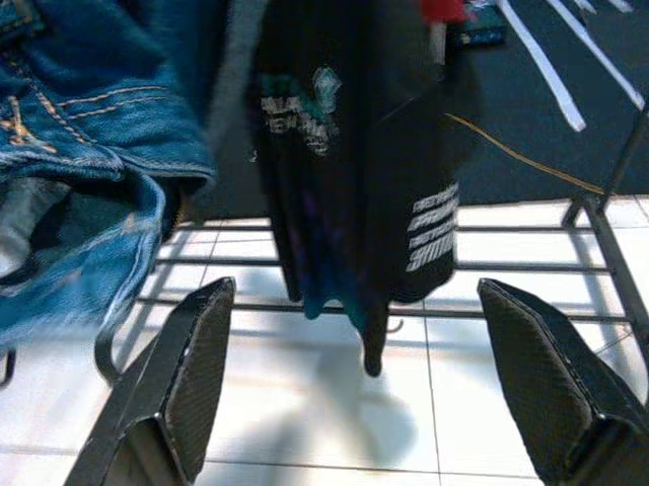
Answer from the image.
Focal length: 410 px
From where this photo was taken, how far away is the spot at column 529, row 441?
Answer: 9 centimeters
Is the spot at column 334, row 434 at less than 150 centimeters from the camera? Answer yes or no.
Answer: yes
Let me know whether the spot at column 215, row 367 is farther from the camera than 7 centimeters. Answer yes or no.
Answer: yes
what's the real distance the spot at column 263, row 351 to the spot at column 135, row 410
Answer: 84 centimeters
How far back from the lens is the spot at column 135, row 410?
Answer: 7 centimeters
